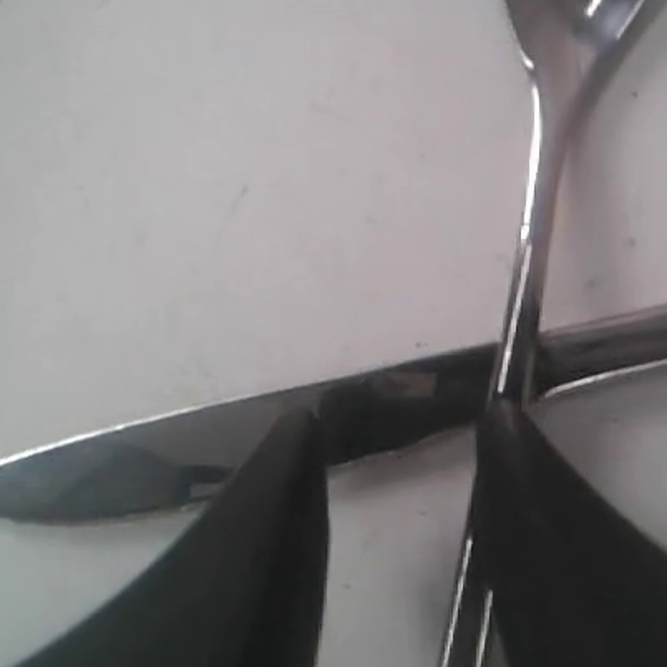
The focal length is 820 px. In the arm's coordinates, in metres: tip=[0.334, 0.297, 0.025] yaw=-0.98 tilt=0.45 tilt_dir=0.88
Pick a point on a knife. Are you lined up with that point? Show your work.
Knife: at (163, 463)
Going straight down, the gripper lands at: (391, 497)
Offset right in the image ≈ -0.036 m
Offset up in the image ≈ 0.005 m
Image right, in the arm's axes = (cos(yaw), sin(yaw)) = (cos(-0.98), sin(-0.98)) = (0.557, -0.830)
Image up, in the arm's axes = (-sin(yaw), cos(yaw)) = (0.830, 0.557)
Move = offset right × image right + offset up × image up = -0.036 × (0.557, -0.830) + 0.005 × (0.830, 0.557) = (-0.016, 0.033) m
Target = tip + move = (0.334, 0.297) + (-0.016, 0.033) = (0.318, 0.330) m
Distance to move = √((-0.016)² + 0.033²) = 0.037 m
Lined up (within 0.02 m)? 0.037 ≥ 0.02, so no
